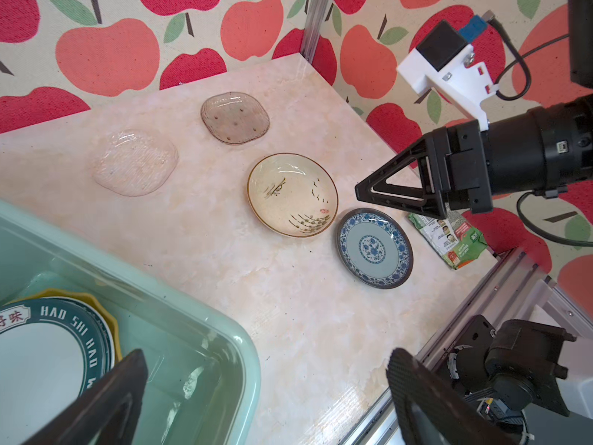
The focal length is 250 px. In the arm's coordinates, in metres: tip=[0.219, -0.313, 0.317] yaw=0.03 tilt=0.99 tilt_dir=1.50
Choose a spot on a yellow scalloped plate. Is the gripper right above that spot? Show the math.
Yellow scalloped plate: pixel (102, 312)
Going straight down, the gripper lands at: (244, 366)
Gap right in the picture ≈ -0.181 m
Gap up in the picture ≈ 0.063 m
Picture right, in the arm's axes = (cos(yaw), sin(yaw)) = (cos(0.03), sin(0.03)) = (1.000, 0.030)
Picture up, in the arm's axes = (-sin(yaw), cos(yaw)) = (-0.030, 1.000)
Move = gap right × picture right + gap up × picture up = -0.181 × (1.000, 0.030) + 0.063 × (-0.030, 1.000) = (-0.183, 0.058) m
Target = tip + move = (0.219, -0.313) + (-0.183, 0.058) = (0.036, -0.255) m
Length of the move = √((-0.183)² + 0.058²) = 0.192 m
Lined up (within 0.02 m)? 0.192 ≥ 0.02, so no
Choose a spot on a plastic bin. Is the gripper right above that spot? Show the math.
Plastic bin: pixel (211, 323)
Going straight down, the gripper lands at: (244, 366)
Gap right in the picture ≈ -0.027 m
Gap up in the picture ≈ 0.028 m
Picture right, in the arm's axes = (cos(yaw), sin(yaw)) = (cos(0.03), sin(0.03)) = (1.000, 0.030)
Picture up, in the arm's axes = (-sin(yaw), cos(yaw)) = (-0.030, 1.000)
Move = gap right × picture right + gap up × picture up = -0.027 × (1.000, 0.030) + 0.028 × (-0.030, 1.000) = (-0.028, 0.027) m
Target = tip + move = (0.219, -0.313) + (-0.028, 0.027) = (0.191, -0.286) m
Length of the move = √((-0.028)² + 0.027²) = 0.039 m
Lined up (within 0.02 m)? 0.039 ≥ 0.02, so no
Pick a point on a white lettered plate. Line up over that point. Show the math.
White lettered plate: pixel (15, 366)
Going straight down, the gripper lands at: (244, 366)
Gap right in the picture ≈ -0.257 m
Gap up in the picture ≈ 0.004 m
Picture right, in the arm's axes = (cos(yaw), sin(yaw)) = (cos(0.03), sin(0.03)) = (1.000, 0.030)
Picture up, in the arm's axes = (-sin(yaw), cos(yaw)) = (-0.030, 1.000)
Move = gap right × picture right + gap up × picture up = -0.257 × (1.000, 0.030) + 0.004 × (-0.030, 1.000) = (-0.257, -0.004) m
Target = tip + move = (0.219, -0.313) + (-0.257, -0.004) = (-0.038, -0.317) m
Length of the move = √((-0.257)² + (-0.004)²) = 0.257 m
Lined up already (within 0.02 m)? 0.257 ≥ 0.02, so no
